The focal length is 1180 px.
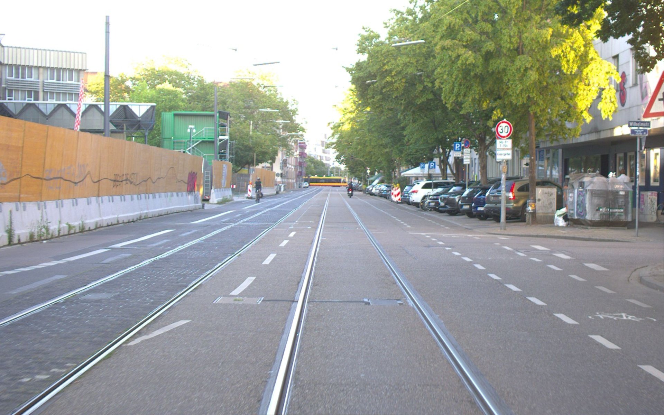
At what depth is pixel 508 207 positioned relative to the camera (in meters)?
45.9

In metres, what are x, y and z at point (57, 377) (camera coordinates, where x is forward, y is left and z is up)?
(8.85, 2.03, -1.29)

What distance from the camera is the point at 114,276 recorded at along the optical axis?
17.4 meters

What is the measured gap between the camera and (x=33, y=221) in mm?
29526

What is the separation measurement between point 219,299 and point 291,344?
373 cm

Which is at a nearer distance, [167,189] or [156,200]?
[156,200]

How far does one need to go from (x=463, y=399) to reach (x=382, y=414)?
2.90ft

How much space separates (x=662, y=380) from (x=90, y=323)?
18.5 feet

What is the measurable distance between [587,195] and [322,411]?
32.0 meters

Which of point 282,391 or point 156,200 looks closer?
point 282,391

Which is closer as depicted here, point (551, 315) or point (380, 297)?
point (551, 315)

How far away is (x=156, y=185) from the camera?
4948cm

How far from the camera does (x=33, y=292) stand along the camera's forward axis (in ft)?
49.7

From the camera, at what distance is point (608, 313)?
1406 cm

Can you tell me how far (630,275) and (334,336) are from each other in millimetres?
9598

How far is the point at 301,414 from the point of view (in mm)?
7611

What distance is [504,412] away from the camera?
770 centimetres

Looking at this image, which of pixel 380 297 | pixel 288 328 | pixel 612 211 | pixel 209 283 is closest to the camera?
pixel 288 328

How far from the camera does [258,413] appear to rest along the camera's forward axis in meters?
7.62

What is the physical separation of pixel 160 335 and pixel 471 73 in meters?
31.1

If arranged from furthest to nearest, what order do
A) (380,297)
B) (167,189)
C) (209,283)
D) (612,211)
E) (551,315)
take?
(167,189) > (612,211) > (209,283) > (380,297) > (551,315)

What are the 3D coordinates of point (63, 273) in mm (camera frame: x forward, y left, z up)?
(17838, 4006, -1050)

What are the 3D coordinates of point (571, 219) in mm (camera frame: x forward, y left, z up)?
(40327, -8239, -532)
